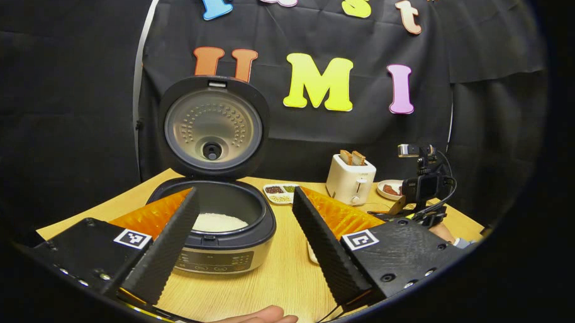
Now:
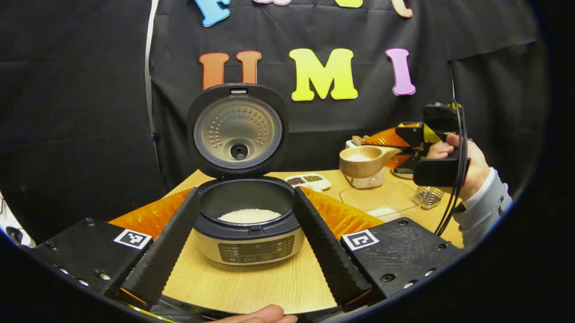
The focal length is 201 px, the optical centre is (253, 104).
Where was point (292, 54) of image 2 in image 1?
[289, 57]
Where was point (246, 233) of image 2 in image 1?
[199, 241]
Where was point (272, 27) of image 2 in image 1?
[273, 28]
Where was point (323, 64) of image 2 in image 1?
[321, 72]
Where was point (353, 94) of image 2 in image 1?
[348, 107]
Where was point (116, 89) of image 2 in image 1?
[106, 72]
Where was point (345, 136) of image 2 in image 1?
[333, 149]
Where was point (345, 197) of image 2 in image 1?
hidden
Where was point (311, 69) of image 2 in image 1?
[307, 75]
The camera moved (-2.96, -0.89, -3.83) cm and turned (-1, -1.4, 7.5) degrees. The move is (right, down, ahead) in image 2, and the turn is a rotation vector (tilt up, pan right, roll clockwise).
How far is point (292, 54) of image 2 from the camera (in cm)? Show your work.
Same point in image 1: (289, 57)
Lens distortion: too large to triangulate
Depth by eye ≈ 92.9 cm
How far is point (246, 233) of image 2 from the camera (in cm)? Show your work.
Same point in image 1: (199, 241)
Lens distortion: too large to triangulate
Depth by eye ≈ 24.0 cm
